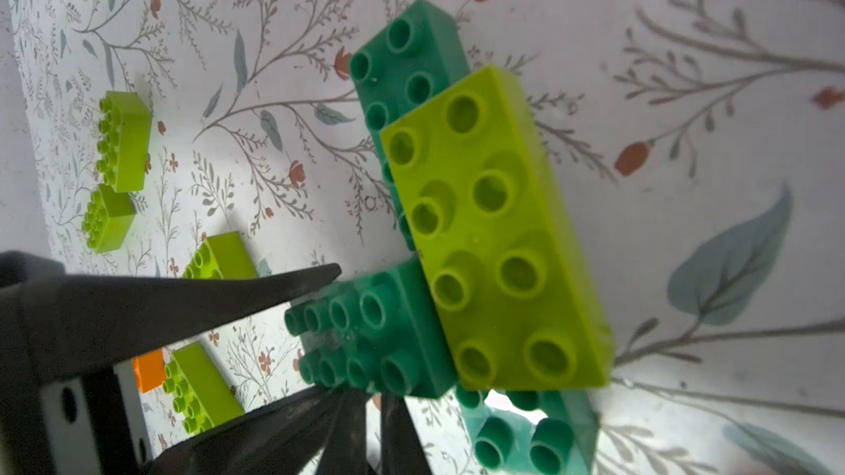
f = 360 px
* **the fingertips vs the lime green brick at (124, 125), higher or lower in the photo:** lower
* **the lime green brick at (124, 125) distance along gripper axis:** 18.4 centimeters
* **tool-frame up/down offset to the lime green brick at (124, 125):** up 2.5 centimeters
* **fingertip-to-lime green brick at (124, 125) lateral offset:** left 17.7 centimeters
